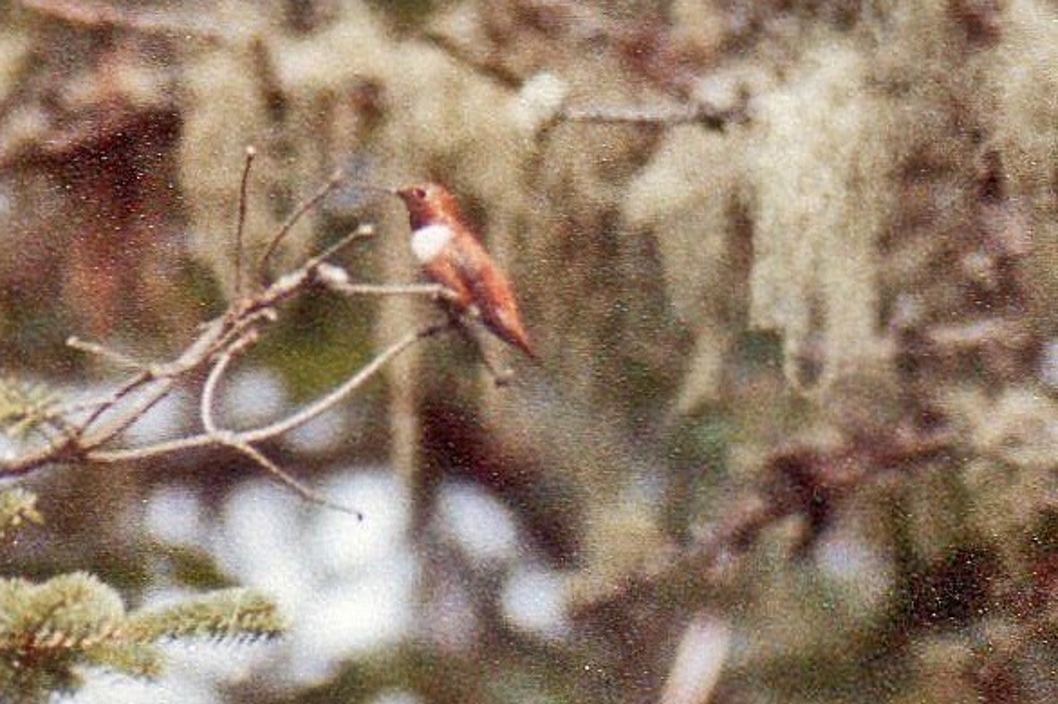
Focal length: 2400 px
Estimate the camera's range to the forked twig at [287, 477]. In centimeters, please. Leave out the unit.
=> 82.5
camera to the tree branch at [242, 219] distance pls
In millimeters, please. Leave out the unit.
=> 830
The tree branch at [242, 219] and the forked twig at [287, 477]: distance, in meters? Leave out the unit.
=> 0.090
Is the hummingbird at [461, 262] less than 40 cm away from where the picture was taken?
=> no
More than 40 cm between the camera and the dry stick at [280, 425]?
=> yes
